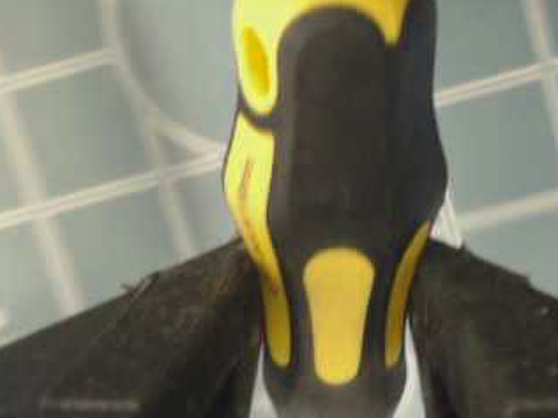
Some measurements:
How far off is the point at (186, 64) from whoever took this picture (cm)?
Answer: 22.2 cm
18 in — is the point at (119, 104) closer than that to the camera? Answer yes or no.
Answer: yes
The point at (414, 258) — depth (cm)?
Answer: 12.6 cm
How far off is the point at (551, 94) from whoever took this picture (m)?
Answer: 0.215 m
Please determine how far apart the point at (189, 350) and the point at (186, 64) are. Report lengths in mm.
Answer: 126 mm
